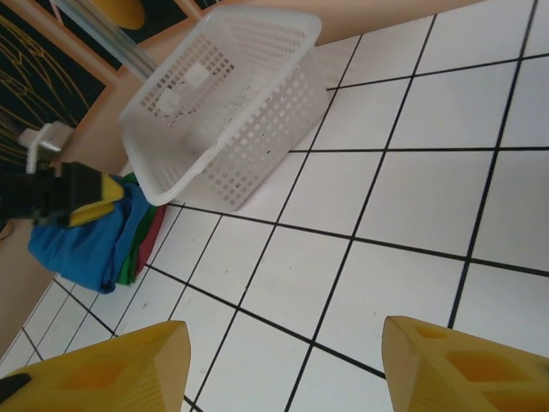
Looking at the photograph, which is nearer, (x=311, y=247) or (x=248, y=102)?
(x=311, y=247)

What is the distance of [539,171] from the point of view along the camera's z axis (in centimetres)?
25.8

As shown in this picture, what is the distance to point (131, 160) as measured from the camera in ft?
1.519

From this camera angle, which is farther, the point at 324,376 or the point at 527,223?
the point at 324,376

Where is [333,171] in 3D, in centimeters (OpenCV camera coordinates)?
(6.5, -3.7, 38.4)

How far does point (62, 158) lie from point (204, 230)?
45.5cm

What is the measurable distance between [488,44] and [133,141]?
1.507 ft

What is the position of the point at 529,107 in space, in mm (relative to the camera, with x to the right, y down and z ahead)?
(213, -82, 287)

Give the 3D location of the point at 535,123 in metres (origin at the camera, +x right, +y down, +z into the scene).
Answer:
(0.210, -0.067, 0.278)

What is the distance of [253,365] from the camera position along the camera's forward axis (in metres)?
0.320

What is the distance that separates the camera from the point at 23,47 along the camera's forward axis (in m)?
0.670

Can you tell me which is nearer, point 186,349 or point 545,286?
point 186,349

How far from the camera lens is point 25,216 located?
1.338ft

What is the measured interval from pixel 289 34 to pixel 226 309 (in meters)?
0.331

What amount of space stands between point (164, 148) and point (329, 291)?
0.383m

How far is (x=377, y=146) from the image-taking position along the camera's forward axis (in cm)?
36.5

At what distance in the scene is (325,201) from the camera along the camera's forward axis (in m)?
0.369

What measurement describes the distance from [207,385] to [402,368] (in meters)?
0.311

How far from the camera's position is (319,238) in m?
0.349

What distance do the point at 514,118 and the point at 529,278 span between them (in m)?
0.140

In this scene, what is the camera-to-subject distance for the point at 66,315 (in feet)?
1.900

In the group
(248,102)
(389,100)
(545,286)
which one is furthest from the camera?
(248,102)

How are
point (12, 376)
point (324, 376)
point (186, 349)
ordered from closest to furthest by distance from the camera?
point (12, 376) → point (186, 349) → point (324, 376)
